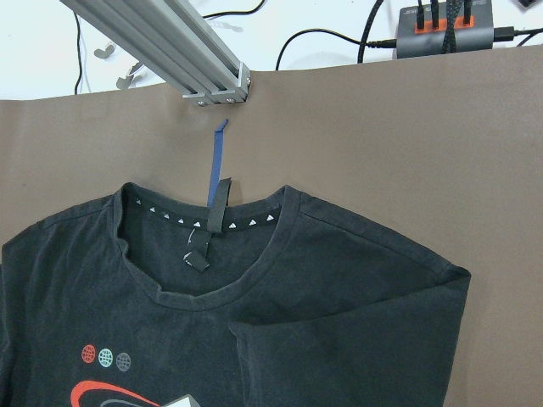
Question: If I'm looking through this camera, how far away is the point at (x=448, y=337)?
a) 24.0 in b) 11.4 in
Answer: b

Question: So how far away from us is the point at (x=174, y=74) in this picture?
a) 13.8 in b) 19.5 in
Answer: a

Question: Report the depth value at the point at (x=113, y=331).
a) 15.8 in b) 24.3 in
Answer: a

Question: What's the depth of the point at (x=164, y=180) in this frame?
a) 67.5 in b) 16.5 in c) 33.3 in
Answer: b

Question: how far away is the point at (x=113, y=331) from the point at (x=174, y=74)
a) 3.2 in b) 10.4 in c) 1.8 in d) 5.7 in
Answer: b

